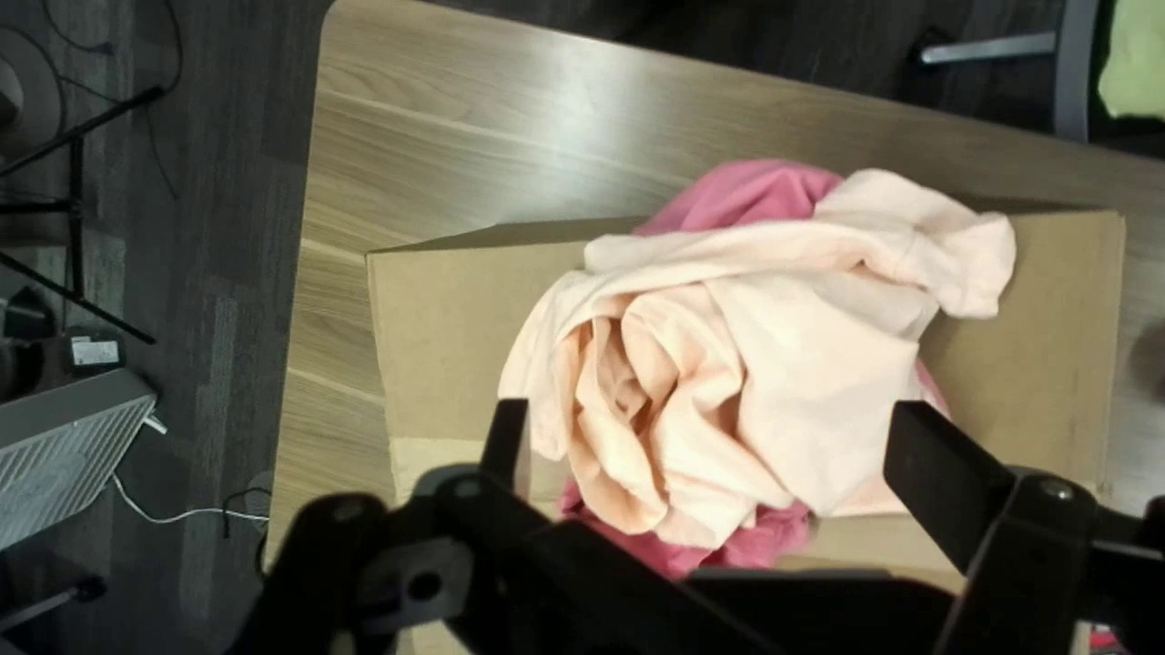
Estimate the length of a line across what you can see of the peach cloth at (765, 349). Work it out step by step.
Physical size ≈ 15.1 cm
Edges: (734, 227), (805, 506)
Apparent size = √((805 − 734)² + (506 − 227)²) = 288 px
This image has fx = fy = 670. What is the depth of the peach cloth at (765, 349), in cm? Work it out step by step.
Depth = focal length × physical size ÷ apparent size = 670 × 15.1 ÷ 288 = 35.1 cm
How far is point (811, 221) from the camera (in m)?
0.345
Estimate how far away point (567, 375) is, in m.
0.357
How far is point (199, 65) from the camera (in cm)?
155.7
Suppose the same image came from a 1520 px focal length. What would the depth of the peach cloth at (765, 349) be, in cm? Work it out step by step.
Depth = focal length × physical size ÷ apparent size = 1520 × 15.1 ÷ 288 = 79.7 cm
